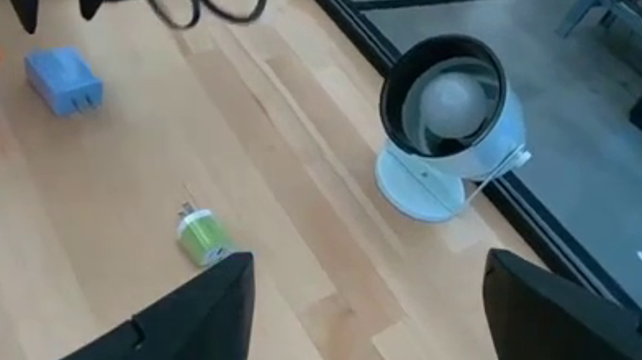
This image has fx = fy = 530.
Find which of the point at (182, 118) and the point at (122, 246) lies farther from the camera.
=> The point at (182, 118)
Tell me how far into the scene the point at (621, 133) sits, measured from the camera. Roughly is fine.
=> About 103 inches
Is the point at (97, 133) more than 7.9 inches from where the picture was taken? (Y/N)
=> Y
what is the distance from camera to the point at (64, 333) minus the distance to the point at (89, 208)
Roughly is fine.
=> About -3 inches
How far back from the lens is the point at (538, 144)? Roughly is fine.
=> About 91 inches
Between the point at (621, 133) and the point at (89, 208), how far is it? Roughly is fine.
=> About 109 inches
